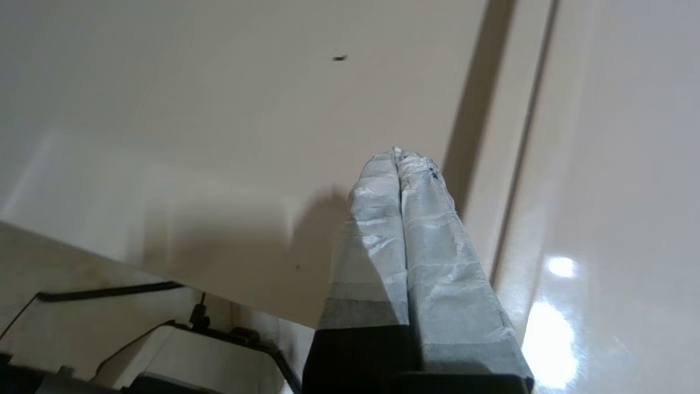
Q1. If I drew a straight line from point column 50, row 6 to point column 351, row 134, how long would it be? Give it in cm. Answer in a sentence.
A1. I'd say 18.6 cm.

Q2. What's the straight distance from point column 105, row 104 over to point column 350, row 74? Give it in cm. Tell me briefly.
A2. Close to 12.5 cm.

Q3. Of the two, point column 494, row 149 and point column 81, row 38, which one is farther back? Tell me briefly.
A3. Point column 81, row 38.

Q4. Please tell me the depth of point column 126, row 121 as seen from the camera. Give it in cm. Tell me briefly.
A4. Approximately 20.8 cm.

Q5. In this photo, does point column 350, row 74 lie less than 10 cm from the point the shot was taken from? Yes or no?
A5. No.

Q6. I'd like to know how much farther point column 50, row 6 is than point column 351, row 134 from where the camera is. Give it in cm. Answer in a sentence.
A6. It's 3.5 cm farther away.

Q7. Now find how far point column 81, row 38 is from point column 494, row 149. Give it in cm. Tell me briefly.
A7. 22.1 cm or so.

